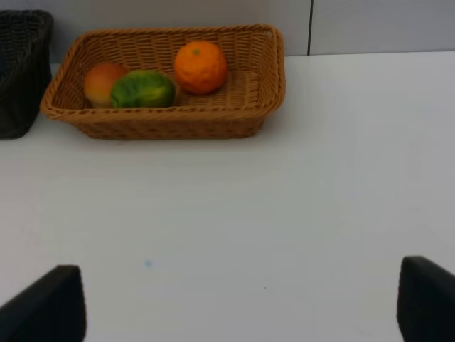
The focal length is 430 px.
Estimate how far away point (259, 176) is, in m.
0.505
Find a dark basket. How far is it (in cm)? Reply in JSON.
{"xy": [25, 30], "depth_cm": 60.0}
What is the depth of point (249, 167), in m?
0.516
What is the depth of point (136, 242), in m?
0.456
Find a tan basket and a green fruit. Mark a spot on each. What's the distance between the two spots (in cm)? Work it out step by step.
Tan basket: at (234, 112), depth ≈ 48.7 cm
Green fruit: at (143, 88), depth ≈ 52.6 cm
Difference in the image plane ≈ 11.5 cm
Depth difference = 52.6 - 48.7 = 3.9 cm
Distance = √(difference in the image plane² + depth difference²) = √(11.5² + 3.9²) = 12.1 cm
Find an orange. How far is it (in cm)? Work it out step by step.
Position in the image: (200, 64)
Edge pixels: (174, 68), (227, 68)
Size in the image = 227 - 174 = 53 px
Physical size ≈ 7.0 cm
Distance = focal length × physical size / size in the image = 430 × 7.0 / 53 = 56.8 cm
